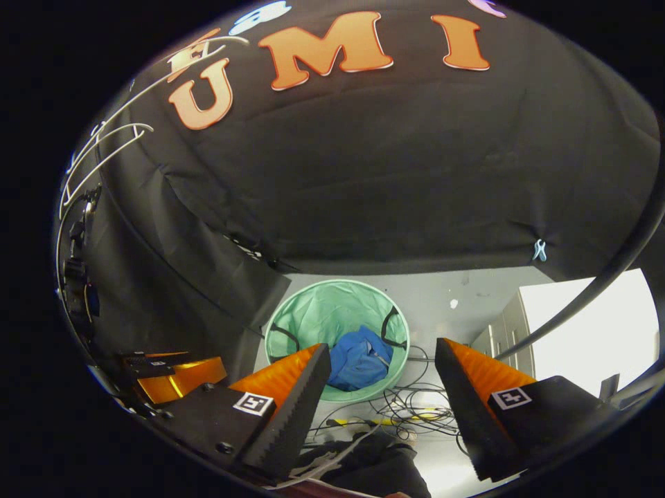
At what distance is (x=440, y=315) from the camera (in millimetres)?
955

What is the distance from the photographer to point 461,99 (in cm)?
42.6

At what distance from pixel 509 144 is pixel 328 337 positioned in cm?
108.4

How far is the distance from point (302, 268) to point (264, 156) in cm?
79.5

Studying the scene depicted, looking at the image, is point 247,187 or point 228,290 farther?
point 228,290

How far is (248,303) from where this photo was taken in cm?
119.1

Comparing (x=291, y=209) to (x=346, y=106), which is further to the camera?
(x=291, y=209)

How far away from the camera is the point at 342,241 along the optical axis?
1.040 meters

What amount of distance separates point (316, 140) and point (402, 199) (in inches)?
15.55

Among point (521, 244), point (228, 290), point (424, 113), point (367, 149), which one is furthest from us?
point (228, 290)

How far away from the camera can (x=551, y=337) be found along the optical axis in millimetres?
241

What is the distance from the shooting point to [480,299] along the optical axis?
3.004 ft

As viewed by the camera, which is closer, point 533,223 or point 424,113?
point 424,113

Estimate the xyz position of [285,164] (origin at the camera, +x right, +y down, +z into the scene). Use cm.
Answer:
(-17.7, -33.4, 72.9)

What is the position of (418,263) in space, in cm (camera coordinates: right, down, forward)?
(45.0, 8.9, 110.9)

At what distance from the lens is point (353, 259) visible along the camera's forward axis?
3.793 ft

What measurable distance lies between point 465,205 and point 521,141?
1.211 feet

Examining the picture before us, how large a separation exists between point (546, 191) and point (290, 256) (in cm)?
129.5

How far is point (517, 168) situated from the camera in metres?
0.526

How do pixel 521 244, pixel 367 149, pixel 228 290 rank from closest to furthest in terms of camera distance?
1. pixel 367 149
2. pixel 521 244
3. pixel 228 290

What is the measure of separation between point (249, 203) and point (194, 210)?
1.052 feet

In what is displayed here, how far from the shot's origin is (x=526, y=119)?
0.372 m

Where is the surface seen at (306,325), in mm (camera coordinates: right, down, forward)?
(-104, 312, 764)
